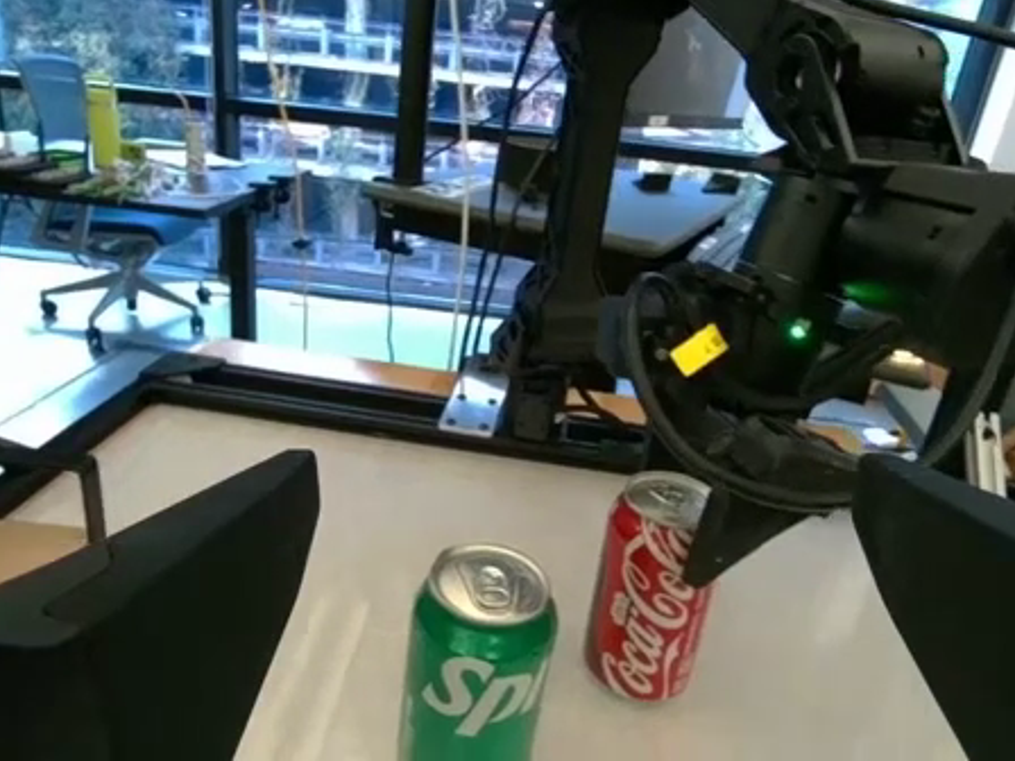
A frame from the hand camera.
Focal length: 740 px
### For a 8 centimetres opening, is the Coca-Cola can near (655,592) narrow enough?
Yep

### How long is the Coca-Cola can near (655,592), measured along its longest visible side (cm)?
Around 12.8 centimetres

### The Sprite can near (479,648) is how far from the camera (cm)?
Around 29.6 centimetres

